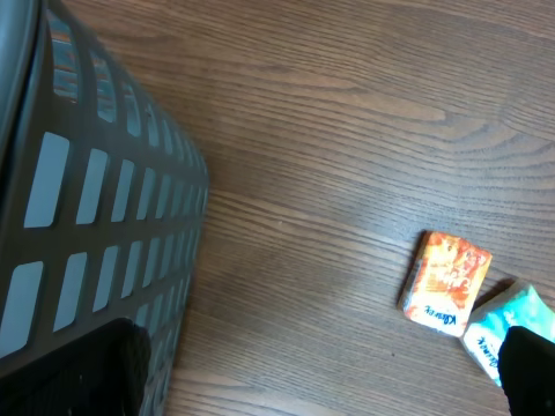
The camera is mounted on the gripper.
Looking down the gripper's axis, how far ahead of the tips is the orange pack @ (451, 264) in millimetres?
Answer: about 186 mm
How far sideways must you move the gripper to be aligned with the orange pack @ (451, 264) in millimetres?
Answer: right 108 mm
